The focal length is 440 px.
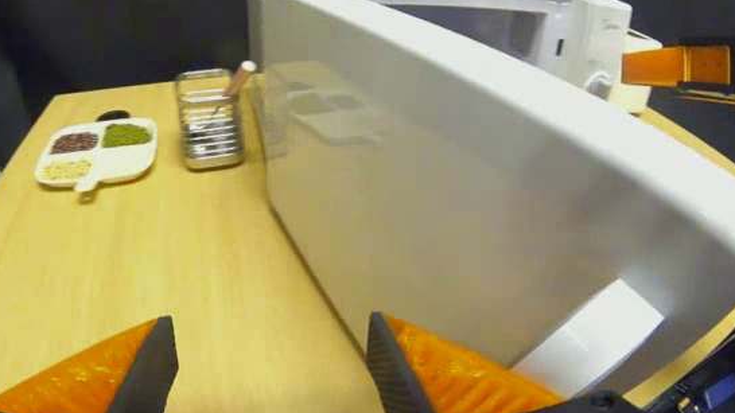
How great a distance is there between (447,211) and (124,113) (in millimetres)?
623

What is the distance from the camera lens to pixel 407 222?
211mm

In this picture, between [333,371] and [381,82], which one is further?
[333,371]

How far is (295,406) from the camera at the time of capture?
28.1 centimetres

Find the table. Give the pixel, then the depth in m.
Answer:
(159, 296), 0.341 m

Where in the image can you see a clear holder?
[207, 120]

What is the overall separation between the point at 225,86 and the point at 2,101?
0.658 m

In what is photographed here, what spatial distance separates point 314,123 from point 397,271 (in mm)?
126

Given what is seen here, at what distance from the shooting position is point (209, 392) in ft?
0.913

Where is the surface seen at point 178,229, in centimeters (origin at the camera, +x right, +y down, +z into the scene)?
(-19.3, 3.1, 41.4)

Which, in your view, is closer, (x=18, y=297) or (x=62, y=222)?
(x=18, y=297)

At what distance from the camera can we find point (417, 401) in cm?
10.3

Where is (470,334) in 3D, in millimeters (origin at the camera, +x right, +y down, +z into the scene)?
(48, 65, 182)

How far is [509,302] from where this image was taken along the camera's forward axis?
15.6 centimetres

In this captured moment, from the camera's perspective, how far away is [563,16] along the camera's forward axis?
0.404m

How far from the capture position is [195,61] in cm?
75.1

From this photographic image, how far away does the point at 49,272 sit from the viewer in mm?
329

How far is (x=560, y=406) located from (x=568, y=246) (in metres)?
0.058

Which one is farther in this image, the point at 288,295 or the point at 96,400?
the point at 288,295
